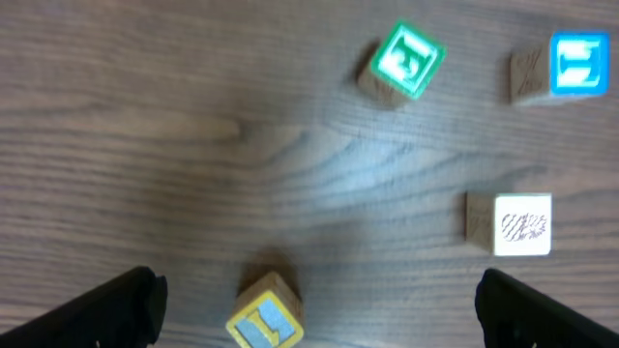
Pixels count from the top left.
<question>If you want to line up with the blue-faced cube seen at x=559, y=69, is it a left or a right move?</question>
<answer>Right.</answer>
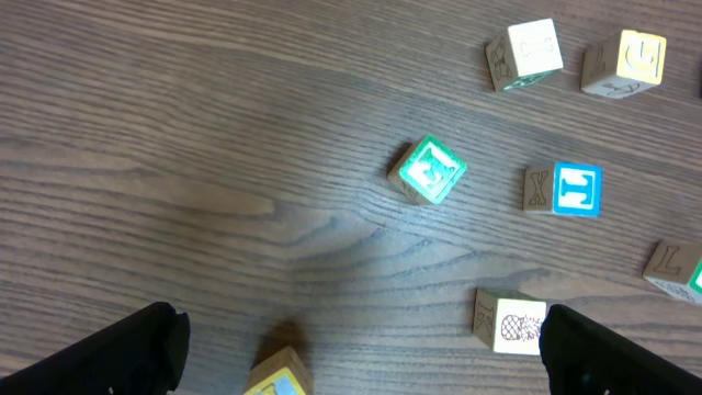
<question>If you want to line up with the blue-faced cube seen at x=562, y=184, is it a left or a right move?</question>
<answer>Right.</answer>
